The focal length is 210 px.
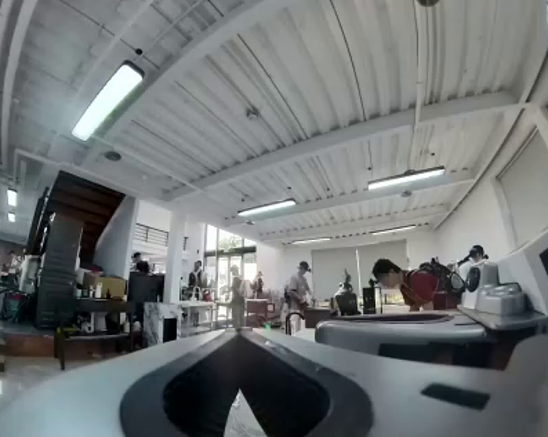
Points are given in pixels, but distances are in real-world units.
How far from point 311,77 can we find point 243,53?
2.111ft

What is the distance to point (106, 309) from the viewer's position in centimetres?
184.9

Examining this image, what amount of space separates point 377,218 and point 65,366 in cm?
639.2

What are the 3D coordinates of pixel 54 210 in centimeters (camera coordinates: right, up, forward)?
(-365.4, 19.4, 234.0)

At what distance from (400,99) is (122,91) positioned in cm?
260.6

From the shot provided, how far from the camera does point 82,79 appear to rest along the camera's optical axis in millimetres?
1200

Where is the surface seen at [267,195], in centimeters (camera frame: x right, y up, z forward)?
(-12.5, 44.9, 396.7)

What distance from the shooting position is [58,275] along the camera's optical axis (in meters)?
1.823

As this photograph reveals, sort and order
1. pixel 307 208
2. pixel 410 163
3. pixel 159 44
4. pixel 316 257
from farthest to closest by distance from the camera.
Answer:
pixel 316 257
pixel 307 208
pixel 410 163
pixel 159 44

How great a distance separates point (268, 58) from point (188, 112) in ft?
3.213

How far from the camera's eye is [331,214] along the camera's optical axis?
4862 mm

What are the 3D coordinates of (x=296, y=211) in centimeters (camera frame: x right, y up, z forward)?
(46.3, 14.5, 438.7)

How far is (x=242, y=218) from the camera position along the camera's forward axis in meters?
4.753

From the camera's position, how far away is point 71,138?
5.922ft

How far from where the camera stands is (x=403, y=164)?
3.124 metres

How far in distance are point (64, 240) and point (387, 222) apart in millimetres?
6403

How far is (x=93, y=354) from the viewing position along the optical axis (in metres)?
1.790

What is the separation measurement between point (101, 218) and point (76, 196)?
0.674m

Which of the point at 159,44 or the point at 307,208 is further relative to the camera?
the point at 307,208

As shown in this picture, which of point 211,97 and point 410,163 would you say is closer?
point 211,97

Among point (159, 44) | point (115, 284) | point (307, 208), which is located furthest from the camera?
point (307, 208)

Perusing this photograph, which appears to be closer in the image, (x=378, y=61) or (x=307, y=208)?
(x=378, y=61)

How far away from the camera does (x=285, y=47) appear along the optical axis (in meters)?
1.424
